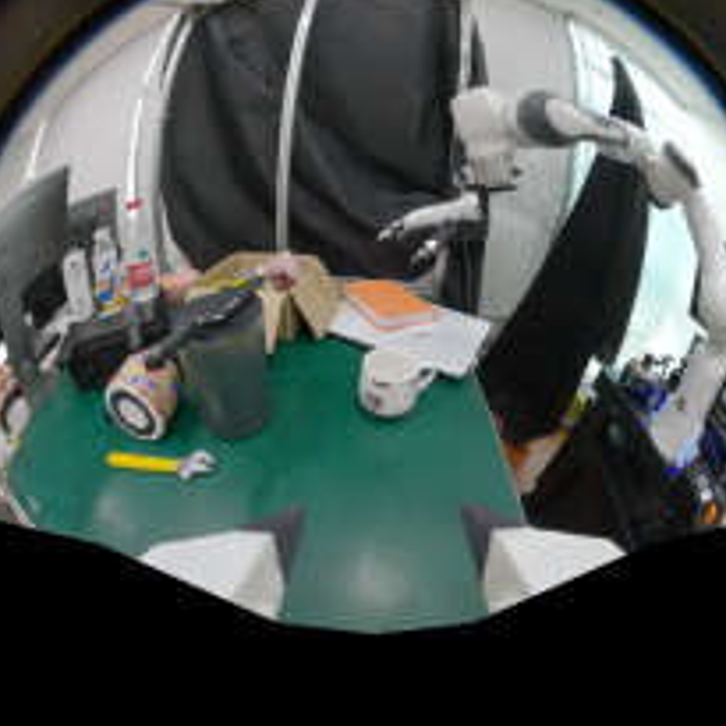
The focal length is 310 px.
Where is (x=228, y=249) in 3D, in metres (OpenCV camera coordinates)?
(-0.468, -0.387, 0.947)

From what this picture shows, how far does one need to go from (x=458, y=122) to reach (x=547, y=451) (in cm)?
140.4

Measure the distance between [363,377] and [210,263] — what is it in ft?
2.764

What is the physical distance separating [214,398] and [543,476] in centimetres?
102.4

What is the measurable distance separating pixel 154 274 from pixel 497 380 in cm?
140.4

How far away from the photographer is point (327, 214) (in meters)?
0.829

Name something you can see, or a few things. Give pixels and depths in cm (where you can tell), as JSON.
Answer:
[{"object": "patterned can", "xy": [143, 401], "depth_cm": 34.9}, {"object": "cardboard box", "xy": [263, 285]}, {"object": "white mug", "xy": [391, 384], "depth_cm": 43.8}, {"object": "black knife", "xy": [196, 320], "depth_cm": 31.7}, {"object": "dark grey cup", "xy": [228, 384], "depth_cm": 36.7}, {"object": "yellow wrench", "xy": [157, 465], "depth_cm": 35.2}]

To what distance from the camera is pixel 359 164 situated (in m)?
0.822

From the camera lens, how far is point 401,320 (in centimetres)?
69.6

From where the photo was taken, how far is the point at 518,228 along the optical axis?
1.264 metres

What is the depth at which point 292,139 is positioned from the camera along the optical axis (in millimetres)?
692

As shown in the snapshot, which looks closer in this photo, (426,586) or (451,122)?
(426,586)

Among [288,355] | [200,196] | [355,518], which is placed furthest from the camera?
[200,196]

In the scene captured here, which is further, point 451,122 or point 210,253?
point 210,253

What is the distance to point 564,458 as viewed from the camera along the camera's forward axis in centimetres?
77.9

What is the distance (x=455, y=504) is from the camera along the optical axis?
0.363 meters

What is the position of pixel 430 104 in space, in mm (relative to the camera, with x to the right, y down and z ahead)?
(191, -772, 658)

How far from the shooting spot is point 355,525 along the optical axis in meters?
0.335
